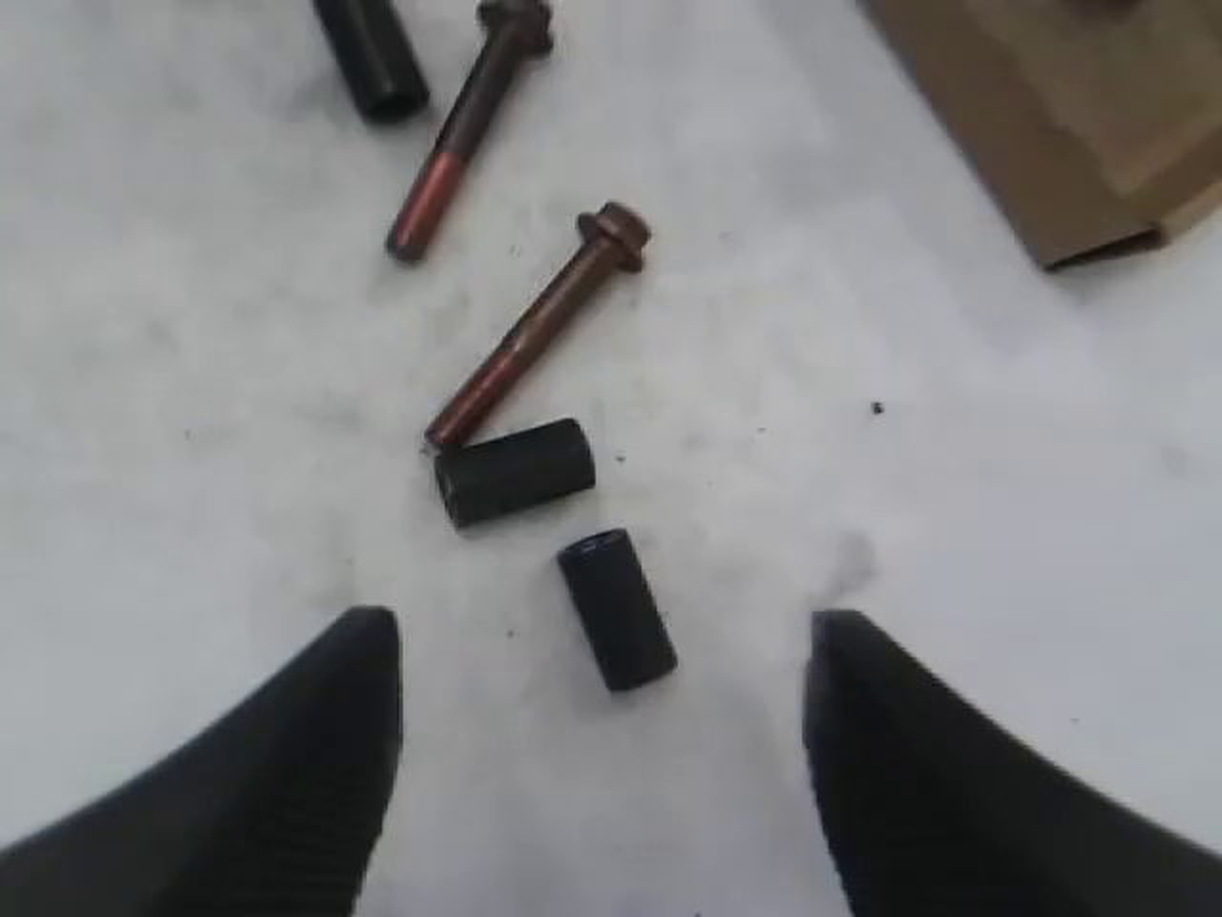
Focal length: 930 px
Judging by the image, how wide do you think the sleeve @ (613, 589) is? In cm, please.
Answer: 1.7 centimetres
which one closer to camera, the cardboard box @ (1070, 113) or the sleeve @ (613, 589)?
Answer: The sleeve
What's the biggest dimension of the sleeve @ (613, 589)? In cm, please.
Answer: 3.6 centimetres
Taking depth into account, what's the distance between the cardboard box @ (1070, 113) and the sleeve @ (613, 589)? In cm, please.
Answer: 20.0 centimetres
